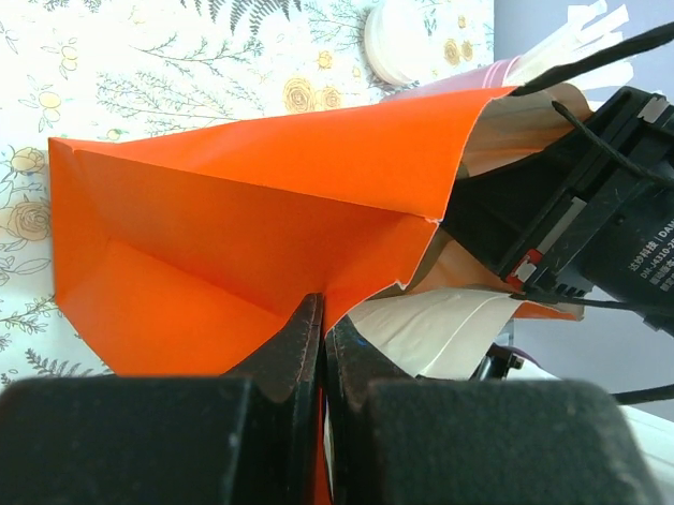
**How far from the camera would you say the spot at (265, 377) is, in mm? Just the number.**
77

**how far between the spot at (463, 228) and the spot at (298, 176)
I need it in mm. Just the number.**
126

**Could you estimate how far the spot at (463, 228) is from the camera, in mm? Just the number.**
233

**How far is the spot at (483, 76) from where the picture was taken, in mm? Just the number.**
386

**Estimate the camera's range to the spot at (67, 53). I need it in mm. Just the number.**
283

**Where along the depth axis is the spot at (20, 149), counting from the camera, in mm? Just the number.**
268

**Find the distance between the spot at (298, 176) and the camera. I need it in mm. Just the number.**
138

